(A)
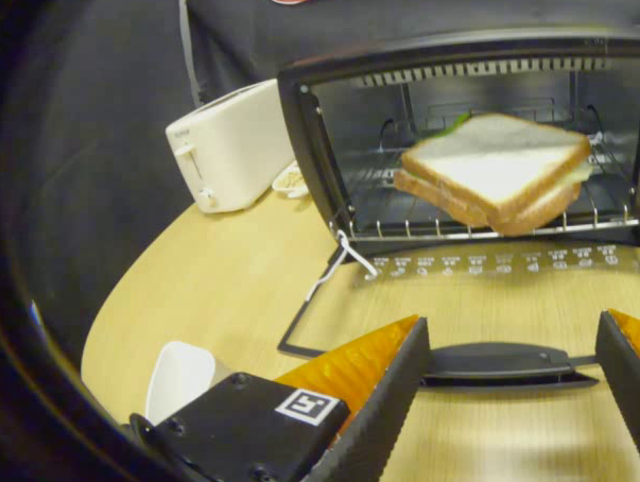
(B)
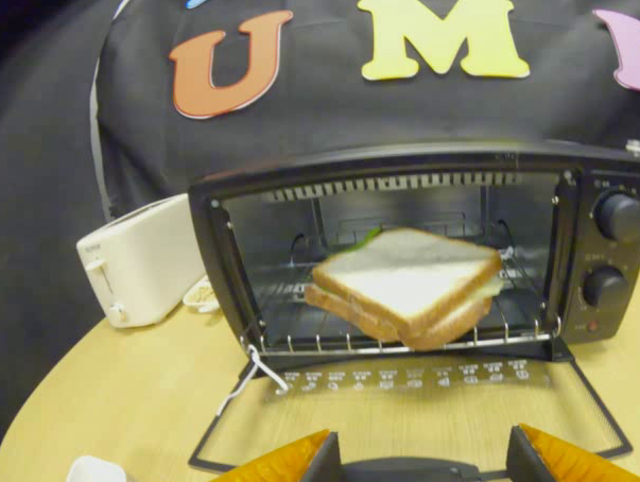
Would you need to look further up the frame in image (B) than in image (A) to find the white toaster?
No.
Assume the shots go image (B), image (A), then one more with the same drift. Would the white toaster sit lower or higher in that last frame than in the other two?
Higher.
